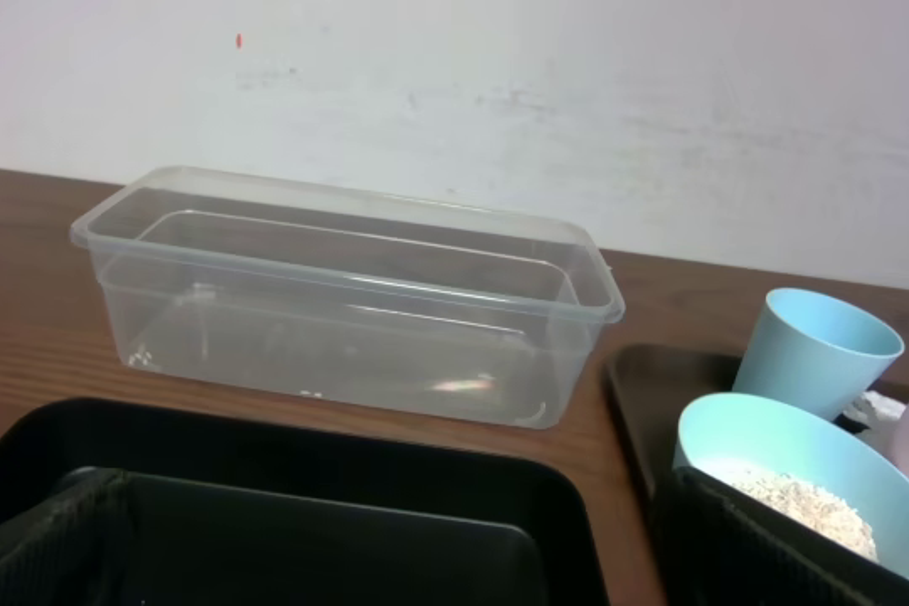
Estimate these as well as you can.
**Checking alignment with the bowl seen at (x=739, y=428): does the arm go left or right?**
Right.

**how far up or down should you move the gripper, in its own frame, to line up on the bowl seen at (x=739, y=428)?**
14.9cm down.

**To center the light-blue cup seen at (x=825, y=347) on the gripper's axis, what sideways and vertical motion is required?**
24.8cm right and 8.9cm down.

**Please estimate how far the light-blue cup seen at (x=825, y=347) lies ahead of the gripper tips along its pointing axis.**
20.2cm.

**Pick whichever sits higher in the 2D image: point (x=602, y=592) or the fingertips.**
The fingertips.

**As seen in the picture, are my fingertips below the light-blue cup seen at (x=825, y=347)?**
Yes.

